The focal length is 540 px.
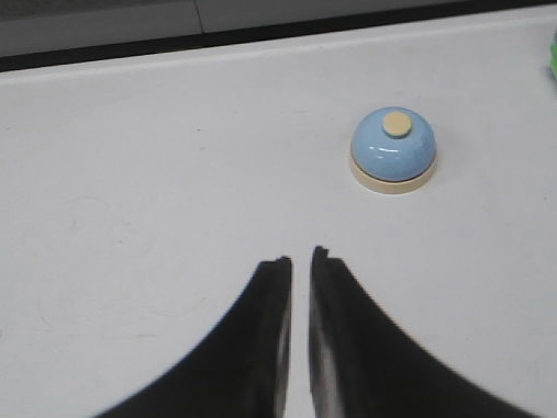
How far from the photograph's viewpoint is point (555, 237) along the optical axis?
13.77 inches

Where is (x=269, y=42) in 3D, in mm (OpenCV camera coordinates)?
(-8, -151, 479)

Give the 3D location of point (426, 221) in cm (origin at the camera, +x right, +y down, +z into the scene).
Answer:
(10.2, 0.8, 36.7)

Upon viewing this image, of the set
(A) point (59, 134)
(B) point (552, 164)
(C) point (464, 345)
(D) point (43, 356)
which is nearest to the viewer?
(C) point (464, 345)

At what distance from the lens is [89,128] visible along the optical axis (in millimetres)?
447

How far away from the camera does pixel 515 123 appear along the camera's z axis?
1.315ft

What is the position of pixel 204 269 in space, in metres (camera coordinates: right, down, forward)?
(-0.049, 0.040, 0.368)

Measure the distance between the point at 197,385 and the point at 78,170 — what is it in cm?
38.7

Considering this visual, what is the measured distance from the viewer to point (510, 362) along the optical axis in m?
0.31

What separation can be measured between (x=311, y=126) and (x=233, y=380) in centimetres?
36.3

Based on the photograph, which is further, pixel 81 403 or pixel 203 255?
pixel 203 255

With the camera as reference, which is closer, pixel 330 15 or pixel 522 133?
pixel 522 133

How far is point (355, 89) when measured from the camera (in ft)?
1.44

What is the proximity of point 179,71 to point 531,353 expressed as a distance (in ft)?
1.14

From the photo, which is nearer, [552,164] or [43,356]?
[43,356]

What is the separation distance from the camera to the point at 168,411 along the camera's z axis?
0.207 feet

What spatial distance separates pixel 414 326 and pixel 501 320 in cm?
5.2

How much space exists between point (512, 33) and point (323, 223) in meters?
0.24

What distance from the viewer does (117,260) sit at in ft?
1.24

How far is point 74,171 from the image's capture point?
42.5 centimetres

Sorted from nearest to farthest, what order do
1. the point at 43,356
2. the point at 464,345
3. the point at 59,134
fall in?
1. the point at 464,345
2. the point at 43,356
3. the point at 59,134

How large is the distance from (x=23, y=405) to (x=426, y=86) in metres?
0.36

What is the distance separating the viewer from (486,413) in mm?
62
